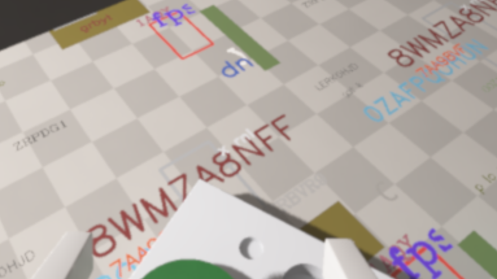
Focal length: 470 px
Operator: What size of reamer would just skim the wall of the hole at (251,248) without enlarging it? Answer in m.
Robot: 0.01 m
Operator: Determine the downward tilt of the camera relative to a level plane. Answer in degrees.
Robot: 53 deg
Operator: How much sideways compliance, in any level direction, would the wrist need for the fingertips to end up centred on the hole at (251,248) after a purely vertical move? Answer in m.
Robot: 0.03 m
